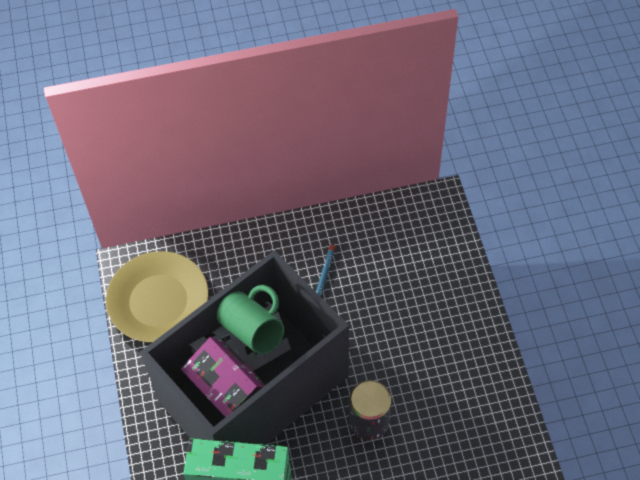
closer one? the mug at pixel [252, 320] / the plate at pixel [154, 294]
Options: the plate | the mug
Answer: the mug
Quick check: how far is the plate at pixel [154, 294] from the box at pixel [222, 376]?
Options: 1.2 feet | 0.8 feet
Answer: 1.2 feet
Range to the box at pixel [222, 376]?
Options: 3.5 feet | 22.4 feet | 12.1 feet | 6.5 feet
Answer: 6.5 feet
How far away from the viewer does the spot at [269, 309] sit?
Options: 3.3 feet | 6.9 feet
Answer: 6.9 feet
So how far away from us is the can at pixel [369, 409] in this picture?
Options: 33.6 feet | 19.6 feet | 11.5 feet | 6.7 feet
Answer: 6.7 feet
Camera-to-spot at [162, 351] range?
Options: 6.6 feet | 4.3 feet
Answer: 6.6 feet
